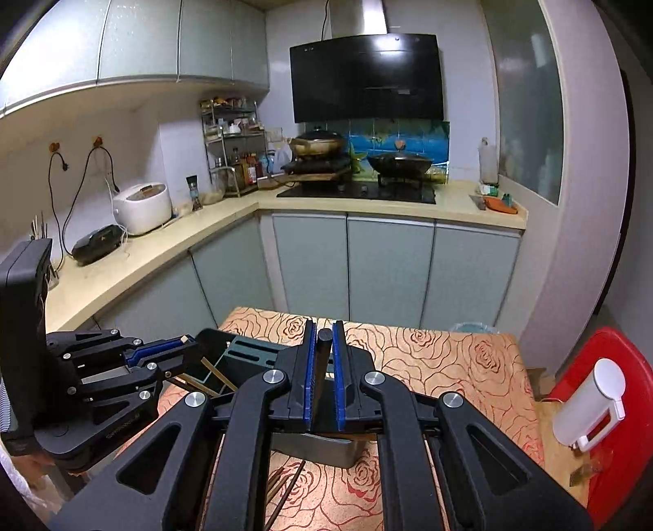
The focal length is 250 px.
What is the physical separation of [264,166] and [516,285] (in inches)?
58.68

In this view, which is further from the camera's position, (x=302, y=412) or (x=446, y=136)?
(x=446, y=136)

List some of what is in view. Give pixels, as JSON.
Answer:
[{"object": "dark chopstick", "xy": [325, 351]}]

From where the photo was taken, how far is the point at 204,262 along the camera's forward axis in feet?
2.91

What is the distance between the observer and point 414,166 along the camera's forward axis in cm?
100.1

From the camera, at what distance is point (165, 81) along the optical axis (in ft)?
2.24

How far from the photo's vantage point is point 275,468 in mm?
258

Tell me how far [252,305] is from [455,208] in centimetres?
104.0

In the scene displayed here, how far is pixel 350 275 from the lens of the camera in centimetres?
116.0

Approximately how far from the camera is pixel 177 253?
0.75 m

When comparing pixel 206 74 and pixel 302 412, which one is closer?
pixel 302 412

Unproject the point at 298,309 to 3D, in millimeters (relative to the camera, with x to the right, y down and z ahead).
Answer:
(-146, 235, 1397)

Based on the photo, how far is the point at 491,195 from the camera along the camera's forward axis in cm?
105.7

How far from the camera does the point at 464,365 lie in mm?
382

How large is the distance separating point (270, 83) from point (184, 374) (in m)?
1.75

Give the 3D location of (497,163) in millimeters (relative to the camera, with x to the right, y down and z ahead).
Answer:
(937, -562, 1037)

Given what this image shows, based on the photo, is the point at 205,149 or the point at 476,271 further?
the point at 205,149

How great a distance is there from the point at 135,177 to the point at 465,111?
6.078ft
